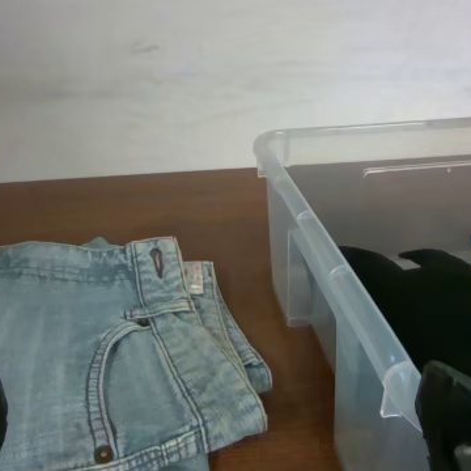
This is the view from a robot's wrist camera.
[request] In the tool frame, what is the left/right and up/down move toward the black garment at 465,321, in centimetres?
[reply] 14.9 centimetres to the right, 8.3 centimetres down
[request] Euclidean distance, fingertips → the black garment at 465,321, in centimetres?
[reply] 21.6 centimetres
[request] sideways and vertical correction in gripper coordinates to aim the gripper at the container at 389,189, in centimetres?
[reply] 15.5 centimetres to the right, 5.5 centimetres down
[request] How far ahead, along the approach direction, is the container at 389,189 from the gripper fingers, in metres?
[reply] 0.287 metres
